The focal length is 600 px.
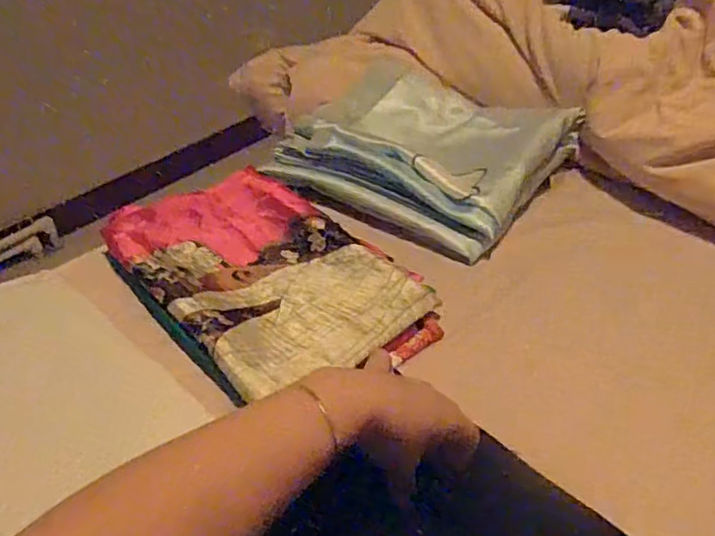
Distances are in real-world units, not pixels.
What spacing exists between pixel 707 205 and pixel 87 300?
2.084 feet

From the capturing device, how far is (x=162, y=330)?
0.55 meters

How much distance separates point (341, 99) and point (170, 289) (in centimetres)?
41.9

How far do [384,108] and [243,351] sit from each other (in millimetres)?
456

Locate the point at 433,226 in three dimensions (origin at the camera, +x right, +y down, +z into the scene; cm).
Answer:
(8.0, -4.4, 65.3)

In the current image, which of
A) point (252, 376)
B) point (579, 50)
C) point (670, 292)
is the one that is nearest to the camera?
point (252, 376)

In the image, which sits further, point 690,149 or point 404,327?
point 690,149

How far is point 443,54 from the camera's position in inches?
34.31

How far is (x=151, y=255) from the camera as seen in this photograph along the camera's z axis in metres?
0.59

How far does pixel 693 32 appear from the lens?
696 mm

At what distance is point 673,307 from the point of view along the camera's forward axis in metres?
0.83

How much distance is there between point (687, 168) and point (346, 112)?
0.41m

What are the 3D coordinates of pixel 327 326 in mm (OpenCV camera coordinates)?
(-28, 53, 534)

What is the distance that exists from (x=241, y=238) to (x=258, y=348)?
0.17 m

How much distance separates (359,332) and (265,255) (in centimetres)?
15.7

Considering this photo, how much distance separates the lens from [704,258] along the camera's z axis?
80.5 cm

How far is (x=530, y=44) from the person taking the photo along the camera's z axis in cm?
80.3

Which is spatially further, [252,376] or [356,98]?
[356,98]

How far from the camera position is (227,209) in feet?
2.16

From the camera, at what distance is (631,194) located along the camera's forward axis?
27.64 inches

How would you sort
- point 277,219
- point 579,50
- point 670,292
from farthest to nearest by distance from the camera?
point 670,292, point 579,50, point 277,219

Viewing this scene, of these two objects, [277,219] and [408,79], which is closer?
[277,219]

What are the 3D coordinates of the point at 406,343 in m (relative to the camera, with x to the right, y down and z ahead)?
(0.043, 0.067, 0.537)
